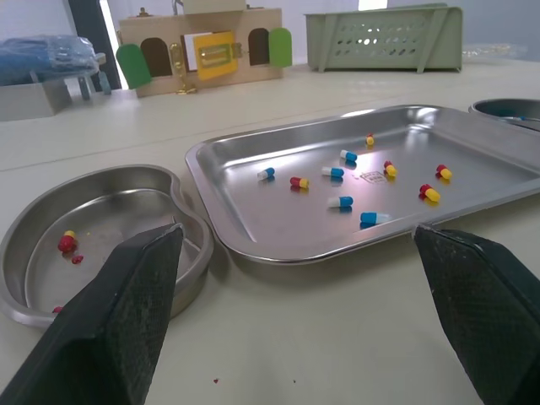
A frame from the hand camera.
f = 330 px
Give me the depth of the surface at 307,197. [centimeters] 27.7 cm
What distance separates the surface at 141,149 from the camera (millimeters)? 402 mm
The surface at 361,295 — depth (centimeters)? 18.0 cm
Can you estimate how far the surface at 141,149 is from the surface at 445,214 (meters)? 0.341 m
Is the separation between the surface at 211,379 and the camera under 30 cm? yes
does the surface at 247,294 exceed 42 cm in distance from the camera no
